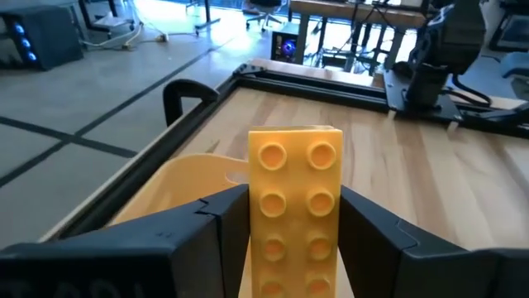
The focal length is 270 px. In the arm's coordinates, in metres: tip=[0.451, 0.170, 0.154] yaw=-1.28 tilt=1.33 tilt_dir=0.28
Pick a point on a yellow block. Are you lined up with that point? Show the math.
Yellow block: at (295, 206)
Spot straight below the gripper: (292, 198)
Gap right in the image ~ 0.000 m
Gap up in the image ~ -0.015 m
Image right, in the arm's axes = (cos(yaw), sin(yaw)) = (cos(-1.28), sin(-1.28)) = (0.287, -0.958)
Image up, in the arm's axes = (-sin(yaw), cos(yaw)) = (0.958, 0.287)
Move = gap right * image right + gap up * image up = 0.000 * (0.287, -0.958) + (-0.015) * (0.958, 0.287) = (-0.014, -0.004) m
New position = tip + move = (0.451, 0.170) + (-0.014, -0.004) = (0.437, 0.166) m
Distance to move = sqrt((-0.014)**2 + (-0.004)**2) = 0.015 m
Lined up (within 0.02 m)? 0.015 < 0.02, so yes
